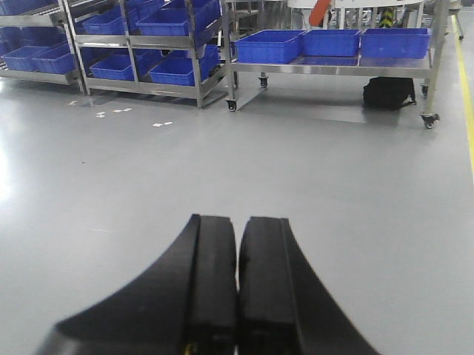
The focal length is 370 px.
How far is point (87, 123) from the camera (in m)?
2.845
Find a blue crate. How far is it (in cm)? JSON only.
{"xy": [381, 42], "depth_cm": 263.1}
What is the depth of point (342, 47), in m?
2.731
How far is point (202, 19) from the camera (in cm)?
293.9
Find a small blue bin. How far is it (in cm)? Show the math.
Position in the image: (320, 42)
Opposite edges: (303, 43), (358, 43)
Size in the image = 358 - 303 = 55 px
True size ~ 40.7 cm
Depth = focal length * true size / size in the image = 370 * 40.7 / 55 = 273.8 cm
